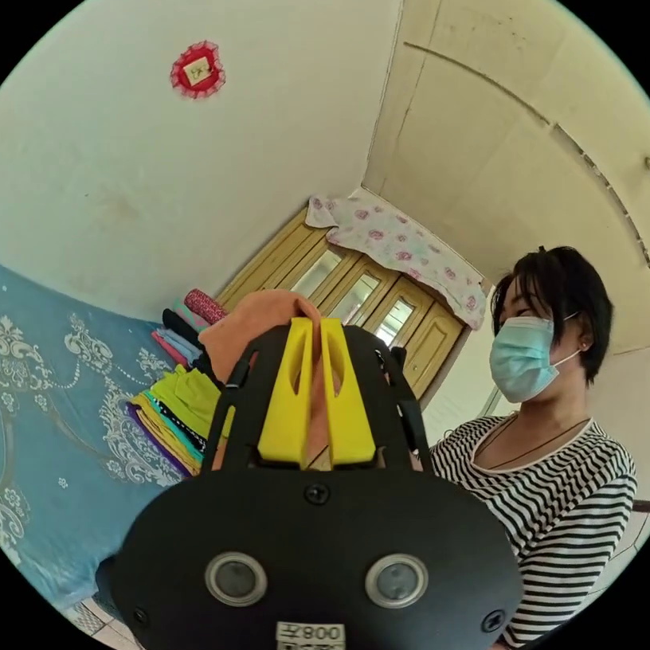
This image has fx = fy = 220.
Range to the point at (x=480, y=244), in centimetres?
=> approximately 240.2 cm
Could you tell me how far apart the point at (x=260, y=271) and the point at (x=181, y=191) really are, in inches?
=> approximately 42.7 in
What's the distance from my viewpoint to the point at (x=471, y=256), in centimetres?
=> approximately 263.9 cm
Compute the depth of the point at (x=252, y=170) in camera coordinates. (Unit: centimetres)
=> approximately 128.2 cm
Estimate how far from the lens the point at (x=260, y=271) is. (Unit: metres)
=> approximately 1.992 m
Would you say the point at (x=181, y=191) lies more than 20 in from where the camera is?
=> yep
